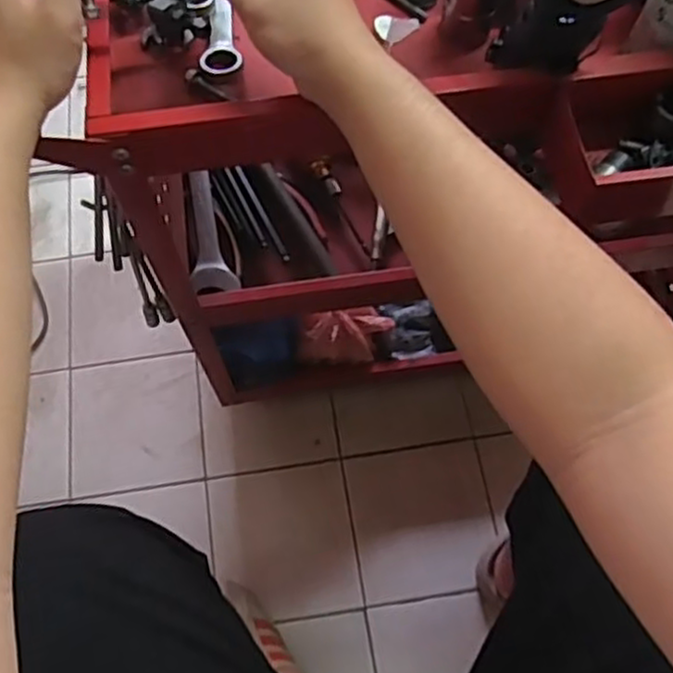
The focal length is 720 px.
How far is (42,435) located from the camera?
3.640 ft

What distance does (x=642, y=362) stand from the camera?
0.34 metres

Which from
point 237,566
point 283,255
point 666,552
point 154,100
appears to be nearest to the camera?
point 666,552

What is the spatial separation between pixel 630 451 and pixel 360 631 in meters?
0.79

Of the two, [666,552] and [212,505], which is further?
[212,505]

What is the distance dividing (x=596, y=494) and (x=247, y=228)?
53.9 cm

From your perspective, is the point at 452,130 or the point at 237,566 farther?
the point at 237,566

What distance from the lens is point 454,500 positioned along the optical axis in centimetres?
109.2

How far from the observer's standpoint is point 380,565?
1.06m

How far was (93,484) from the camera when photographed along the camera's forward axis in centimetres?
109.3

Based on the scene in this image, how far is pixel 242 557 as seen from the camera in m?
1.04

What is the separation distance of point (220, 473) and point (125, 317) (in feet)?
1.01

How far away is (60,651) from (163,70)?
1.387 ft

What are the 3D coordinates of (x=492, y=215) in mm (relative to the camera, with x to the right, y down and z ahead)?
(80, -64, 370)

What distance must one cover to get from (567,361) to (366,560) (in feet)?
2.53

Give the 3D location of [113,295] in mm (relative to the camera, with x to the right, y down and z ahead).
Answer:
(-377, -72, 1195)

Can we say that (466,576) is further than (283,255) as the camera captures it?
Yes

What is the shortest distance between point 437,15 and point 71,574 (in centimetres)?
50.5

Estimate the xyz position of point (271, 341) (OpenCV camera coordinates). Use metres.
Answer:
(-0.087, 0.003, 0.951)

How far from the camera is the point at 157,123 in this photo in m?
0.46

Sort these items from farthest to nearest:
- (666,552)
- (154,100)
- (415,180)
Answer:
(154,100) → (415,180) → (666,552)

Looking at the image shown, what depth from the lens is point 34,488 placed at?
3.530 ft

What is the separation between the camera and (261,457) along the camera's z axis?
1101mm
